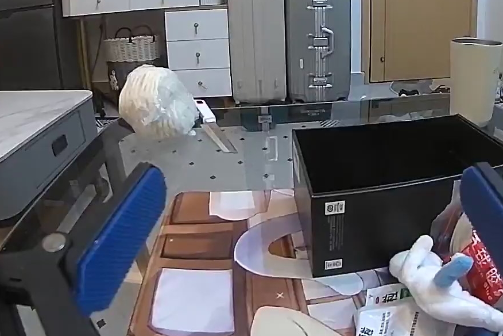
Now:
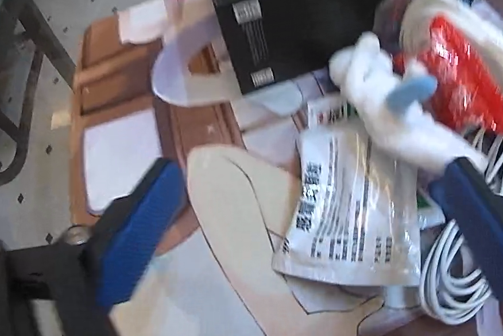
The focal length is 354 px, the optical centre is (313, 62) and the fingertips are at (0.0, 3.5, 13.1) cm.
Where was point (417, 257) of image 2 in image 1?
out of view
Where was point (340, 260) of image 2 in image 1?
out of view
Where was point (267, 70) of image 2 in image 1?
[338, 260]
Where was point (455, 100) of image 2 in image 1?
[488, 278]
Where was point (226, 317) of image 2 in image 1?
out of view
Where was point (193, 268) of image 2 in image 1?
out of view
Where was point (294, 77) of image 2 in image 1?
[359, 271]
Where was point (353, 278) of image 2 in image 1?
out of view
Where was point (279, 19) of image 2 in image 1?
[356, 218]
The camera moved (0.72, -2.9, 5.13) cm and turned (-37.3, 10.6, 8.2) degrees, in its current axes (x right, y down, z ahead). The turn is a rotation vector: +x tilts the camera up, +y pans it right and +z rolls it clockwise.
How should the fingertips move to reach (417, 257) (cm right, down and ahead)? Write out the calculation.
Same point in image 1: out of view, so can't triangulate
Estimated depth ≈ 12.9 cm
Right of the camera ≈ 4.4 cm
Down from the camera ≈ 8.2 cm
Offset = (right, down, depth) − fingertips = (4.4, 8.2, 12.9) − (0.0, 3.5, 13.1) = (4.4, 4.7, -0.2) cm
Would the fingertips close on that exact spot? no
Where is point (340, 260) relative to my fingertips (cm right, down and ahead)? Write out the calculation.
Same point in image 1: out of view, so can't triangulate
Estimated depth ≈ 13.7 cm
Right of the camera ≈ 1.2 cm
Down from the camera ≈ 8.6 cm
Offset = (right, down, depth) − fingertips = (1.2, 8.6, 13.7) − (0.0, 3.5, 13.1) = (1.2, 5.1, 0.6) cm
Would the fingertips close on that exact spot? no
